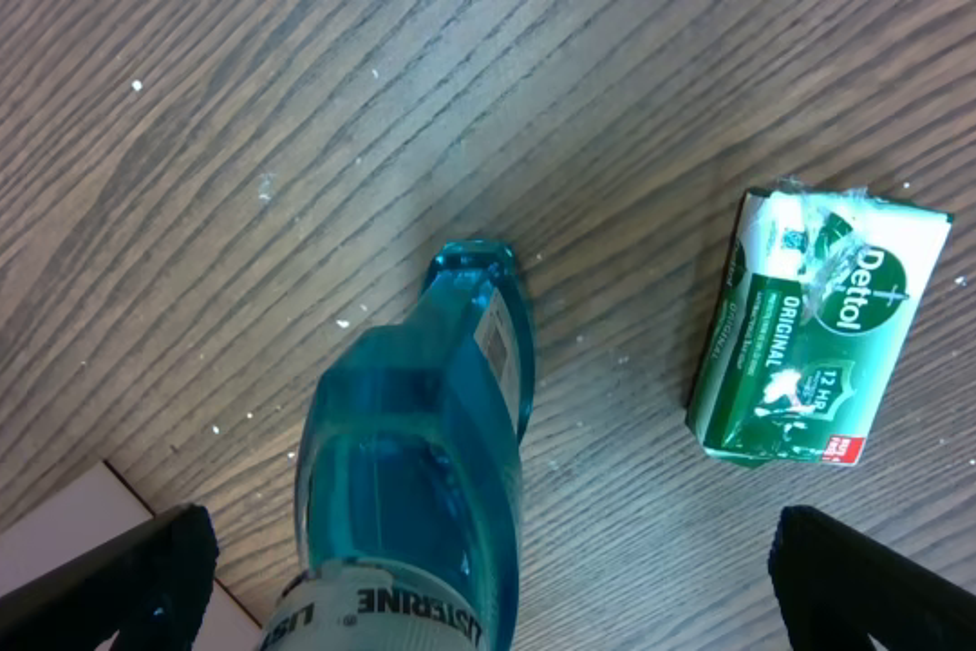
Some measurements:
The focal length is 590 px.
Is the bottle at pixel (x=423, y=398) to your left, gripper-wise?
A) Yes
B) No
A) Yes

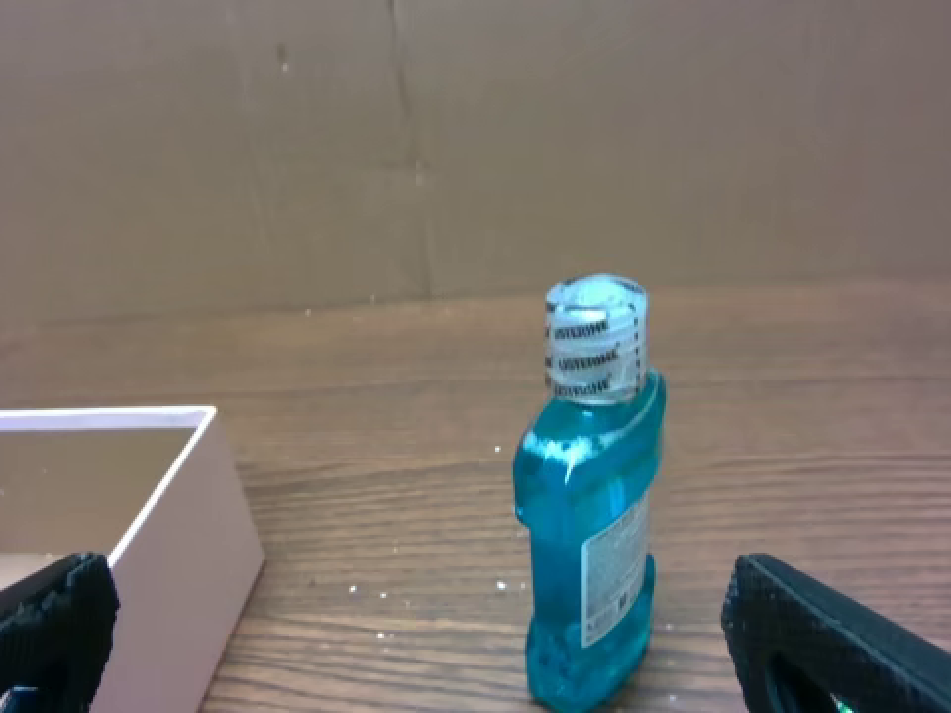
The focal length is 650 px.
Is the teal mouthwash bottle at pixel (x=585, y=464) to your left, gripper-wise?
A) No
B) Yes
A) No

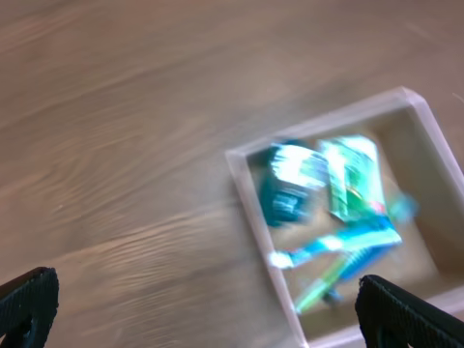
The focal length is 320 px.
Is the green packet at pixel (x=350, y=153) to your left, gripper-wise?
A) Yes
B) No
B) No

